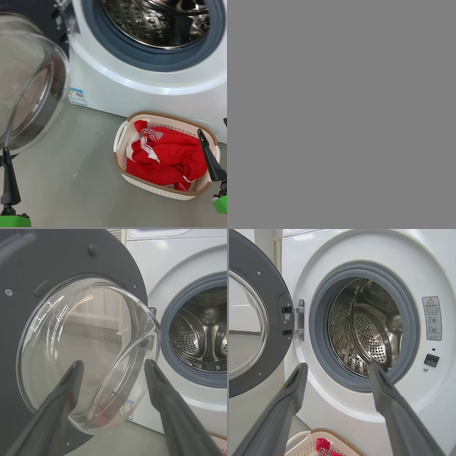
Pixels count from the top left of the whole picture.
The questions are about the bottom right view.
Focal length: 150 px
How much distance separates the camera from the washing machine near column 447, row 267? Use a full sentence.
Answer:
Measured from the camera, the washing machine near column 447, row 267 is 9.5 inches away.
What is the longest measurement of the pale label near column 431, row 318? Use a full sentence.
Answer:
The maximum extent of the pale label near column 431, row 318 is roughly 3.3 inches.
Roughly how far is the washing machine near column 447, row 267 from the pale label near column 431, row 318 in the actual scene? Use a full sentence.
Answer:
The real-world distance between the washing machine near column 447, row 267 and the pale label near column 431, row 318 is approximately 3.5 inches.
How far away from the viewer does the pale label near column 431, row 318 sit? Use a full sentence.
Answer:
The distance from the camera to the pale label near column 431, row 318 is 11.2 inches.
